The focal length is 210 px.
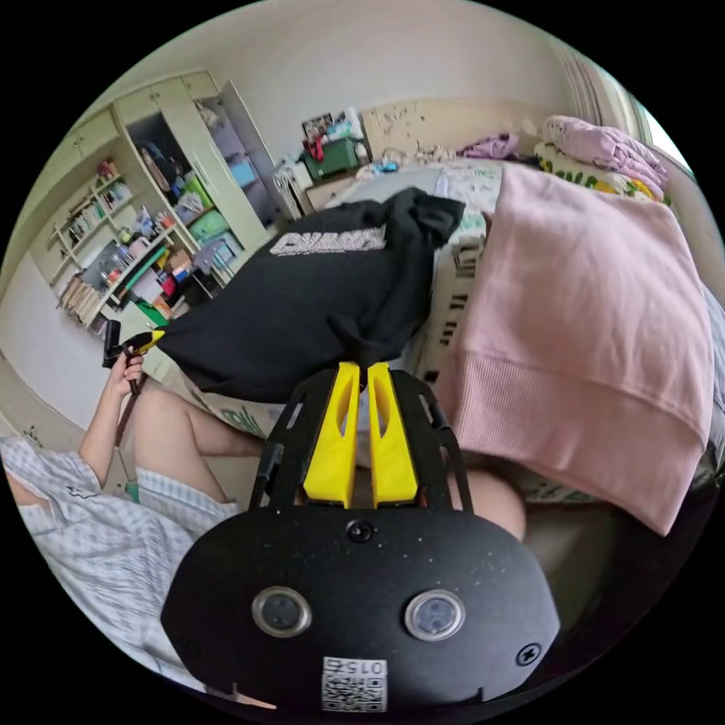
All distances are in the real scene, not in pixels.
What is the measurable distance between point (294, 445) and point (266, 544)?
36 mm

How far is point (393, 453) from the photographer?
0.070 metres

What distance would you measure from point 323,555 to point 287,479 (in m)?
0.028

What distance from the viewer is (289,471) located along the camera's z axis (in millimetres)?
63

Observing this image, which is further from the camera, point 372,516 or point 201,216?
point 201,216

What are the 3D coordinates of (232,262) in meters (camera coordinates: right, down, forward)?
(-1.534, -1.270, 2.077)

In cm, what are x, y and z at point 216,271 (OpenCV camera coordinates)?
(-159.2, -106.8, 186.6)

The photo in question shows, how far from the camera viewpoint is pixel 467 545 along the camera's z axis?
0.039 metres

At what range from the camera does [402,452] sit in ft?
0.231

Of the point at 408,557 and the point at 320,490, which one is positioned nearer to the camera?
the point at 408,557

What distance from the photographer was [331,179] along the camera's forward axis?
159.0cm

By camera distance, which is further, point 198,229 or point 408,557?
point 198,229

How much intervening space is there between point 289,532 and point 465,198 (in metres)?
0.898

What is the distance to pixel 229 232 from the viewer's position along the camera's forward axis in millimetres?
1947

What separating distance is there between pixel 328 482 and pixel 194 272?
7.867 feet

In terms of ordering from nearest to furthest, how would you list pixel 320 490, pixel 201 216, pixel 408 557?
pixel 408 557 → pixel 320 490 → pixel 201 216

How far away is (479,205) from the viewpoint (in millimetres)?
496

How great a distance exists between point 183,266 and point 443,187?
2.405 metres

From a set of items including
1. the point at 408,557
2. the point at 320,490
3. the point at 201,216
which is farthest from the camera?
the point at 201,216

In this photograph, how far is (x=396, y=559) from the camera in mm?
38

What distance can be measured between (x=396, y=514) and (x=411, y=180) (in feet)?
4.434

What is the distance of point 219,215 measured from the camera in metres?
1.737

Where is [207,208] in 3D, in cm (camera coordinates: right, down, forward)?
(-170.3, -176.5, 156.2)
